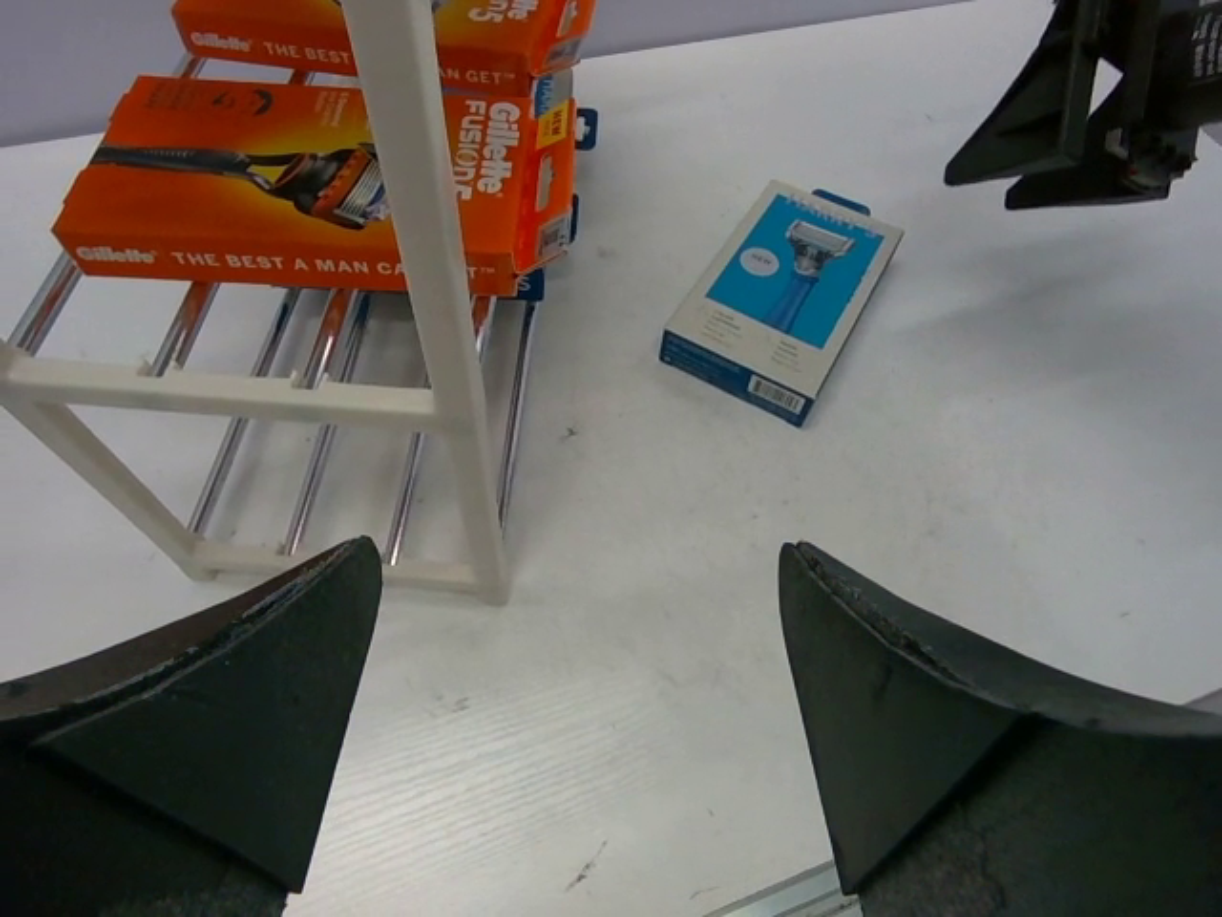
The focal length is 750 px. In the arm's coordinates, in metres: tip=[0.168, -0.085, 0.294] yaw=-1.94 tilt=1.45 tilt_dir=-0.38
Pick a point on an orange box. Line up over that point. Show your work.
Orange box: at (222, 182)
Where the gripper would land: (566, 788)
Offset right in the image ≈ -0.147 m
Offset up in the image ≈ 0.186 m
Image right, in the arm's axes = (cos(yaw), sin(yaw)) = (cos(-1.94), sin(-1.94)) = (-0.361, -0.933)
Image up, in the arm's axes = (-sin(yaw), cos(yaw)) = (0.933, -0.361)
Move = offset right × image right + offset up × image up = -0.147 × (-0.361, -0.933) + 0.186 × (0.933, -0.361) = (0.227, 0.070) m
New position = tip + move = (0.168, -0.085) + (0.227, 0.070) = (0.395, -0.015) m
Distance to move = √(0.227² + 0.070²) = 0.238 m
Lined up before the move (within 0.02 m)? 0.238 ≥ 0.02, so no
